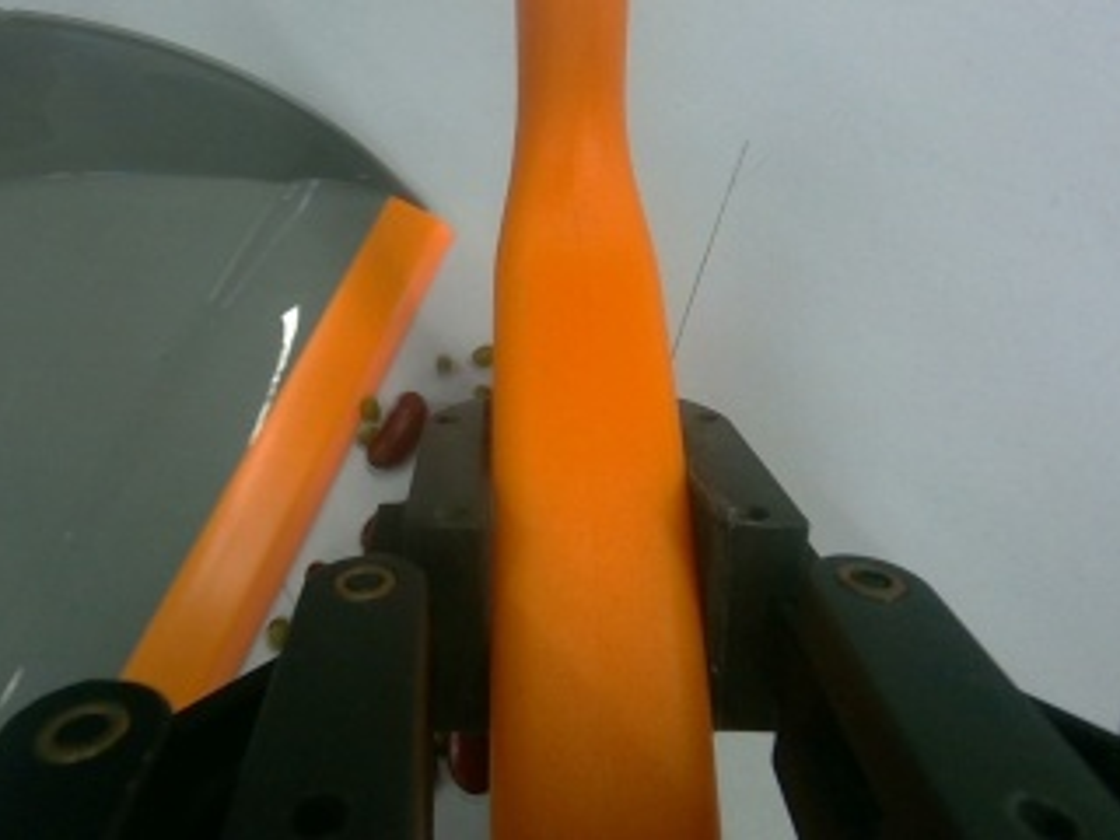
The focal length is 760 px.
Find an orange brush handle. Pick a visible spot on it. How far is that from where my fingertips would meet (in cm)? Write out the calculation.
Where the fingertips would meet: pixel (563, 463), depth: about 11.2 cm
Orange brush handle: pixel (603, 764), depth: about 7.1 cm
Ahead = object depth - fingertip depth = 7.1 - 11.2 = -4.1 cm
Right of the fingertips: about 0.1 cm
Down from the fingertips: about 2.6 cm
Straight-line distance = sqrt(ahead^2 + right^2 + down^2) = sqrt((-4.1)^2 + 0.1^2 + 2.6^2) = 4.9 cm
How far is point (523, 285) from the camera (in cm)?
10.4
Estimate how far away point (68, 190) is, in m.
0.186
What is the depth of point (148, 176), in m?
0.188
